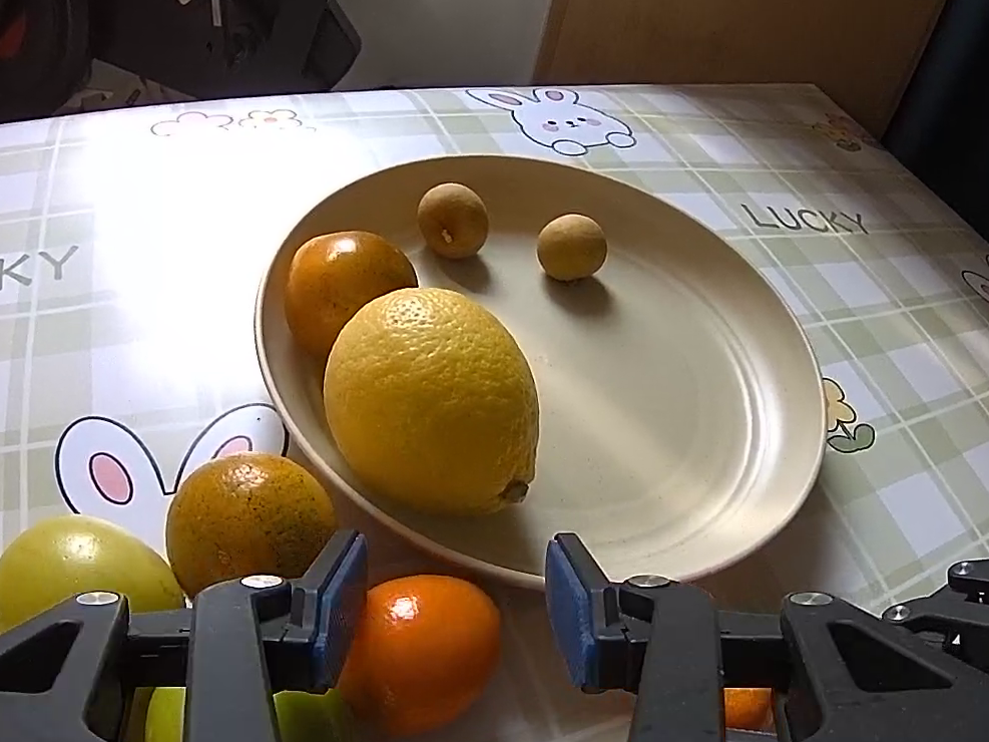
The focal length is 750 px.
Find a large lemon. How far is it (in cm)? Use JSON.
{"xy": [427, 384], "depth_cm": 17.5}
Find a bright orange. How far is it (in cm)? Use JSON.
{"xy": [427, 647], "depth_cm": 14.9}
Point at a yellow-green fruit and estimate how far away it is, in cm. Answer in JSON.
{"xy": [54, 561], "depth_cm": 13.7}
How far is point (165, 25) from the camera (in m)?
0.90
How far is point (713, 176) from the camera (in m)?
0.38
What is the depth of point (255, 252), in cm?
27.6
